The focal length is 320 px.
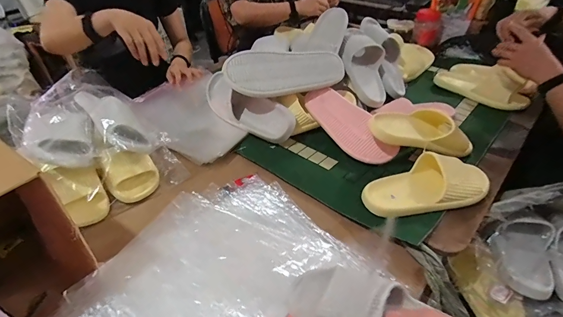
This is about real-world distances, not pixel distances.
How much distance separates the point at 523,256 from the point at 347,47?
0.727 meters

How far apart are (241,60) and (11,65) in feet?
7.574

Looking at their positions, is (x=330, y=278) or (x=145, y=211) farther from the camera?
(x=145, y=211)

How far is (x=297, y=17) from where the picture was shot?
1.384 metres

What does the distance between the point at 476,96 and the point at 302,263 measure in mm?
836

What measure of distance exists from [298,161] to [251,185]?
159 mm

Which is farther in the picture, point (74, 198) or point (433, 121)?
point (433, 121)

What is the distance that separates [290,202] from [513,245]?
1.557ft

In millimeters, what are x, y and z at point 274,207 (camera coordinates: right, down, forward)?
(-13, 94, 614)

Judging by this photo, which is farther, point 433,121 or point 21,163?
point 433,121

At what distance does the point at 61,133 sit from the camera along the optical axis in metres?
0.648

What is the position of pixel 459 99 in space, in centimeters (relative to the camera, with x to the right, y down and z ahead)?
(56.4, -18.6, 100.6)

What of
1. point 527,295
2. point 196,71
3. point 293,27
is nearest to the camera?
point 527,295

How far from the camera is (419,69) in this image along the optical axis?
1.133 metres

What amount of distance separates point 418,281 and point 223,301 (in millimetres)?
313

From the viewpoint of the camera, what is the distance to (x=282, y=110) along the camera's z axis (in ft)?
2.573

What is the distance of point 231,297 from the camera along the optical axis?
482 mm

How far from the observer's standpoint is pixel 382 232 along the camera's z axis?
1.894ft

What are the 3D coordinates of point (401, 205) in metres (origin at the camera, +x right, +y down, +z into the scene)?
(0.234, 0.092, 0.617)

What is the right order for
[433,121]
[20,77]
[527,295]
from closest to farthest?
1. [527,295]
2. [433,121]
3. [20,77]

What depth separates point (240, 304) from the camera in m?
0.473

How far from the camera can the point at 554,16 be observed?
1001 millimetres

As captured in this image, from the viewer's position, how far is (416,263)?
53.8 centimetres
